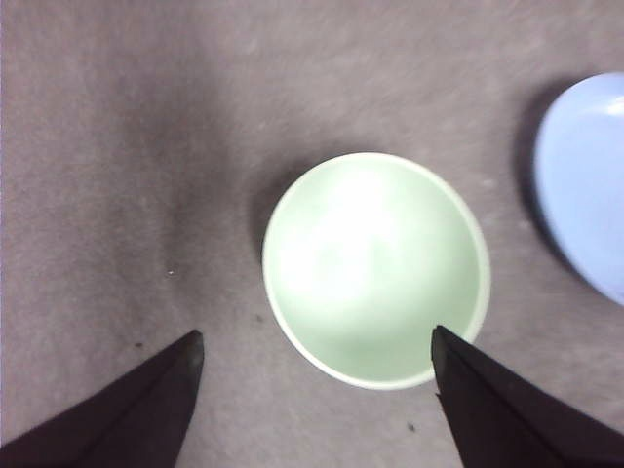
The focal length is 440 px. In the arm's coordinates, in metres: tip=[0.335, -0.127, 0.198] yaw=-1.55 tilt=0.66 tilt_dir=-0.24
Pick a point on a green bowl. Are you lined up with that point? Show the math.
Green bowl: at (375, 253)
Going straight down, the gripper lands at: (268, 353)
Offset right in the picture ≈ 0.071 m
Offset up in the picture ≈ 0.067 m
Picture right, in the arm's axes = (cos(yaw), sin(yaw)) = (cos(-1.55), sin(-1.55)) = (0.021, -1.000)
Picture up, in the arm's axes = (-sin(yaw), cos(yaw)) = (1.000, 0.021)
Move = offset right × picture right + offset up × picture up = 0.071 × (0.021, -1.000) + 0.067 × (1.000, 0.021) = (0.068, -0.070) m
New position = tip + move = (0.335, -0.127) + (0.068, -0.070) = (0.403, -0.197) m
Distance to move = √(0.068² + (-0.070)²) = 0.098 m
Lined up (within 0.02 m)? 0.098 ≥ 0.02, so no
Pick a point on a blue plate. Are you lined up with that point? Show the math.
Blue plate: at (579, 148)
Going straight down, the gripper lands at: (268, 353)
Offset right in the picture ≈ 0.253 m
Offset up in the picture ≈ 0.164 m
Picture right, in the arm's axes = (cos(yaw), sin(yaw)) = (cos(-1.55), sin(-1.55)) = (0.021, -1.000)
Picture up, in the arm's axes = (-sin(yaw), cos(yaw)) = (1.000, 0.021)
Move = offset right × picture right + offset up × picture up = 0.253 × (0.021, -1.000) + 0.164 × (1.000, 0.021) = (0.169, -0.250) m
New position = tip + move = (0.335, -0.127) + (0.169, -0.250) = (0.504, -0.377) m
Distance to move = √(0.169² + (-0.250)²) = 0.302 m
Lined up (within 0.02 m)? 0.302 ≥ 0.02, so no
